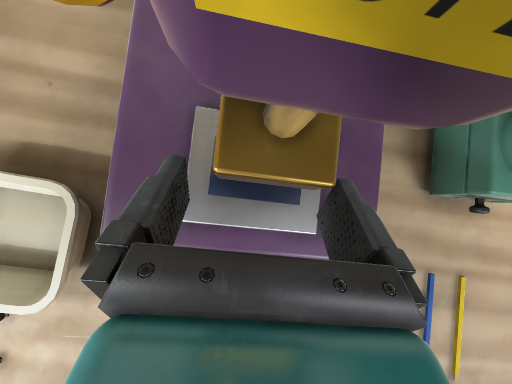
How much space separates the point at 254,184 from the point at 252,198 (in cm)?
1.2

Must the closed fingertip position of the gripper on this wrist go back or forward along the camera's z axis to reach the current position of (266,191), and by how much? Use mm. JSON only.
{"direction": "forward", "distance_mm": 35}

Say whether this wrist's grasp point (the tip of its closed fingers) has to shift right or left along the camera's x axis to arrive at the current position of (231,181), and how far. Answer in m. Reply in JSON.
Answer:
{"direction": "left", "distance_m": 0.023}

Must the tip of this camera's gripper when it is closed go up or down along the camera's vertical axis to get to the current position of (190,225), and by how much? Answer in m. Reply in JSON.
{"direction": "down", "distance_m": 0.031}

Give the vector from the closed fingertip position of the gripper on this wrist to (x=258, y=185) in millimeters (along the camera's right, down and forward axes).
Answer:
(0, -4, 34)

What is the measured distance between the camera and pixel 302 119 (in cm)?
6.8

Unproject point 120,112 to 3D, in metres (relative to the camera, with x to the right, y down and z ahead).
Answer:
(-0.118, -0.069, 0.168)

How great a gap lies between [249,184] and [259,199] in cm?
1.5

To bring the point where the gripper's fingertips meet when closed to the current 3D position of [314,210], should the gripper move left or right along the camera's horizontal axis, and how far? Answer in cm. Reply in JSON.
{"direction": "right", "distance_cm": 5.0}

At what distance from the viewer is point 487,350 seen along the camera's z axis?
0.928 ft

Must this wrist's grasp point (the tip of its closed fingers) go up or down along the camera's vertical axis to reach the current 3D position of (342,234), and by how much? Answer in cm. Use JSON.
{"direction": "down", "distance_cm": 2.6}

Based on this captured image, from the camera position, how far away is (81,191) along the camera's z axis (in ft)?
0.738

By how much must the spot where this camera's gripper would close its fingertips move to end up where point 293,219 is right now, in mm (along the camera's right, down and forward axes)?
(31, 26, 40)

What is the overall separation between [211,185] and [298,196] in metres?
0.076

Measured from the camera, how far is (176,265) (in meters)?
0.059

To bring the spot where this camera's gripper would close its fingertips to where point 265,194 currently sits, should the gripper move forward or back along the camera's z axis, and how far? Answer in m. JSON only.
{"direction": "forward", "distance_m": 0.035}

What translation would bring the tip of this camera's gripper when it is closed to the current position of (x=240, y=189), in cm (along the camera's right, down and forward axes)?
(-1.6, -0.1, 3.3)

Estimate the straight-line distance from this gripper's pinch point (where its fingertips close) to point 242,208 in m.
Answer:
0.041

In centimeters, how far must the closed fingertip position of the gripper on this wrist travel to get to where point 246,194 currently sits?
3.5

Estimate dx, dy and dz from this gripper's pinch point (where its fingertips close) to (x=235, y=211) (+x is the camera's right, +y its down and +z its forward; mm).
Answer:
(-20, 18, 34)
